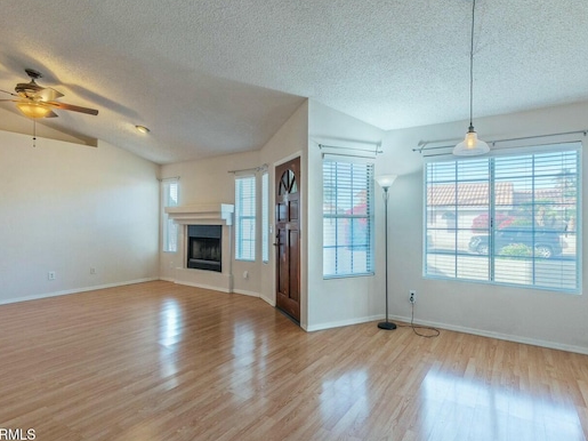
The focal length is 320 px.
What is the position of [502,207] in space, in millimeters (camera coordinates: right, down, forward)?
(2394, -151, 3493)

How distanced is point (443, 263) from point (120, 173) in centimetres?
643

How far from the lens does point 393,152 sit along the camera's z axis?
168 inches

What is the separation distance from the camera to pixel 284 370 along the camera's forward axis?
114 inches

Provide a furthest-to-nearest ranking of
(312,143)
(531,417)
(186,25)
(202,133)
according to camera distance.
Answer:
(202,133), (312,143), (186,25), (531,417)

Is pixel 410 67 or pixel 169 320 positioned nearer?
pixel 410 67

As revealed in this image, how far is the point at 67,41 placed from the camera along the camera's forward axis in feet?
11.2

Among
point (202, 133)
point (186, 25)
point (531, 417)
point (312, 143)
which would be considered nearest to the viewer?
point (531, 417)

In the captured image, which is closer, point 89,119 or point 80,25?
point 80,25

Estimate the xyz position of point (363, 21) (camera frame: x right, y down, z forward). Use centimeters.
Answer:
(54, -153, 239)

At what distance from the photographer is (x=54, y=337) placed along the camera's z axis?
390cm

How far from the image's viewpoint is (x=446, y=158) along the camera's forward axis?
12.7ft

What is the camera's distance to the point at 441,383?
2.60 m

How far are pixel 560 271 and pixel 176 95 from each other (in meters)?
4.93

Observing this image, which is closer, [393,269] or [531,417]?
[531,417]

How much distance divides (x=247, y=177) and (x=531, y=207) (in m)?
4.47

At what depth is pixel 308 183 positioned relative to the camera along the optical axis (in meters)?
3.90

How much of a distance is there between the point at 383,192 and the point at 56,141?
19.2ft

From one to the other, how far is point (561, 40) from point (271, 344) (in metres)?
3.78

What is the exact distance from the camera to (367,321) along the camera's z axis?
164 inches

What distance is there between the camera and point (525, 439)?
190 centimetres

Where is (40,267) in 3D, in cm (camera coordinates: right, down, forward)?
(-433, 81, 590)

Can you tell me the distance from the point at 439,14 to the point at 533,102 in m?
1.79
